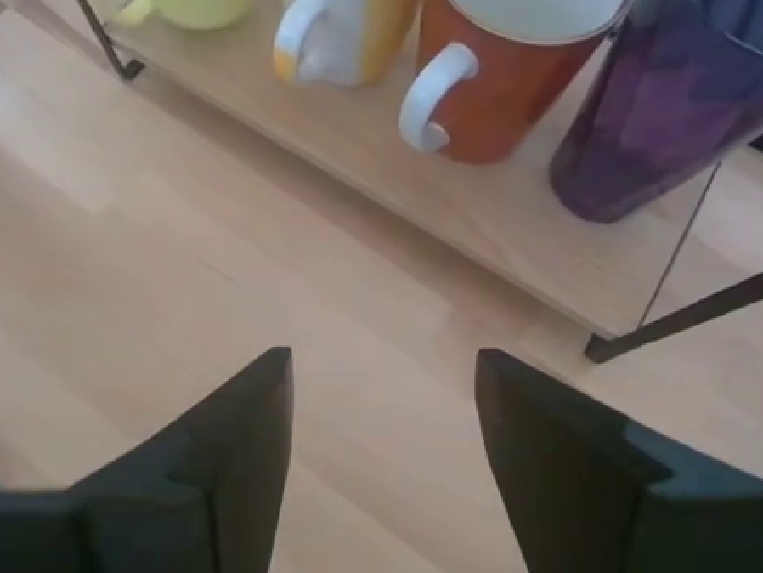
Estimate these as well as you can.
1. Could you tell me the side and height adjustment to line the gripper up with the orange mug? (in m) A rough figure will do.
0.06 m to the right / 0.08 m up
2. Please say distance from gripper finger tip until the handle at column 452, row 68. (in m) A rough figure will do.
0.19 m
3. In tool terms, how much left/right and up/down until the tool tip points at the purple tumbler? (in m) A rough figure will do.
0.14 m to the right / 0.07 m up
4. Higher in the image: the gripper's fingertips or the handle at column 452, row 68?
the handle at column 452, row 68
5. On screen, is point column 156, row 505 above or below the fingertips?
below
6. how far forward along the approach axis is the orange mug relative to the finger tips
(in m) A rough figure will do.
0.17 m
